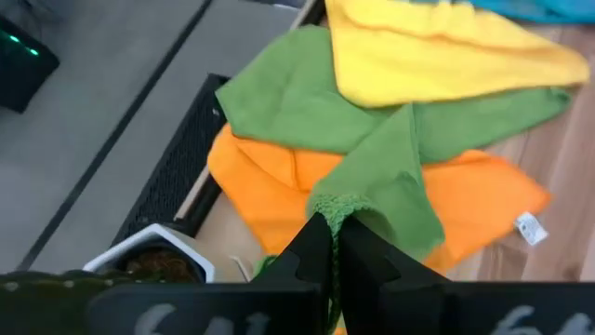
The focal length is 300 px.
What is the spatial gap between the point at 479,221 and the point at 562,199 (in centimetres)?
8.7

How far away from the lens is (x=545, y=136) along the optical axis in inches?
13.41

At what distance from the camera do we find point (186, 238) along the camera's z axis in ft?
0.921

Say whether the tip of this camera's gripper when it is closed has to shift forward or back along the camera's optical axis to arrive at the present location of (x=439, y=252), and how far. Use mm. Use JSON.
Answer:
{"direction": "forward", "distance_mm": 212}

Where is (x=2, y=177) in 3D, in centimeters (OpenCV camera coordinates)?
(-192.6, 4.4, 192.9)

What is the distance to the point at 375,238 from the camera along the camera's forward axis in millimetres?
79

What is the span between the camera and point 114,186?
167.4cm

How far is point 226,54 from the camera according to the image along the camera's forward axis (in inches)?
72.39

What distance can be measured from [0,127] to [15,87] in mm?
323

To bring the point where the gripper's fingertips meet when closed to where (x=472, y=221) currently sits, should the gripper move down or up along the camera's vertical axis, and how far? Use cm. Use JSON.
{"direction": "down", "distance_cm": 3.7}

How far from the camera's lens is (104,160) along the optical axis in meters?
1.768

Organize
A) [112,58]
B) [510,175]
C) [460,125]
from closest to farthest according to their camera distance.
1. [510,175]
2. [460,125]
3. [112,58]

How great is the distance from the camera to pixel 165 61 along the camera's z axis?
195.6cm

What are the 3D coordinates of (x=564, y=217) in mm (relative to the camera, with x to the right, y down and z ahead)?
(273, 48, 308)

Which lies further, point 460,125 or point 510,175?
point 460,125

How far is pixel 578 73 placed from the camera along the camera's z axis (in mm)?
346

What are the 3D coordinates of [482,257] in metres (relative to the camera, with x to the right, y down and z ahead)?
(0.191, 0.091, 0.313)

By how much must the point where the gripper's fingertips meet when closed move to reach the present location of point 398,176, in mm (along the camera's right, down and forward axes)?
(100, -12, 229)

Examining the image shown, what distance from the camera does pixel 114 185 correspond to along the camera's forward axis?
66.02 inches

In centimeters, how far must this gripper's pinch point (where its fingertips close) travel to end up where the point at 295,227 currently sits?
26.6

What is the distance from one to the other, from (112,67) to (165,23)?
476 mm

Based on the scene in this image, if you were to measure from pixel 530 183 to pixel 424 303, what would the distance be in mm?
366

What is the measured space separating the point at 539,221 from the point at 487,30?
255mm

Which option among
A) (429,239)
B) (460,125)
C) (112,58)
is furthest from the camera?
(112,58)

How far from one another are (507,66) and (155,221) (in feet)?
2.603

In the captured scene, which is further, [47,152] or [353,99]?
[47,152]

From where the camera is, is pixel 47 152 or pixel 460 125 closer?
pixel 460 125
